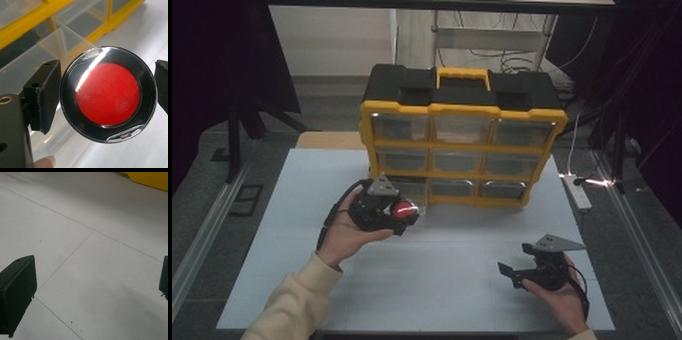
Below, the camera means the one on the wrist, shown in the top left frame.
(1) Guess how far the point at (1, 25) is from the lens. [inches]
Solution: 6.0 in or so.
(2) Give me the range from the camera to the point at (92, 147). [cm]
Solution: It's 20.9 cm away.
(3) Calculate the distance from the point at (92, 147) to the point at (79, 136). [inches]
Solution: Best guess: 1.0 in.
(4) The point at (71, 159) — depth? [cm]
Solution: The depth is 20.3 cm.
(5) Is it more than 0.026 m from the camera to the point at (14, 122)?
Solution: Yes.
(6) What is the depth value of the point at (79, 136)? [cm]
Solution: Its depth is about 21.7 cm.
